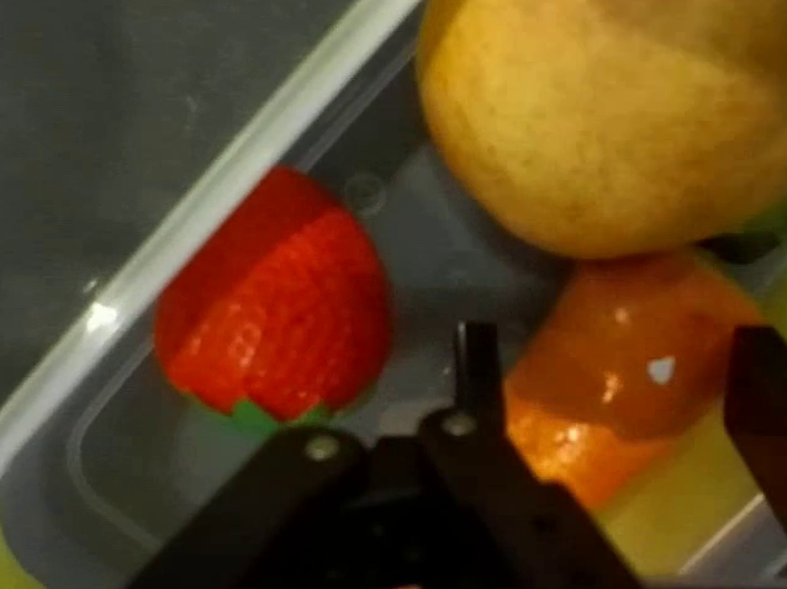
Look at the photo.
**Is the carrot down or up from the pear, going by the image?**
Down.

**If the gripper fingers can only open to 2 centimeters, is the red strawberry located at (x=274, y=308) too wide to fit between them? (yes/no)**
Yes.

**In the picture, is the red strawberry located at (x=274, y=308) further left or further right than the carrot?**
Left.

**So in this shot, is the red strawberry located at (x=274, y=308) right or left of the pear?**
Left.

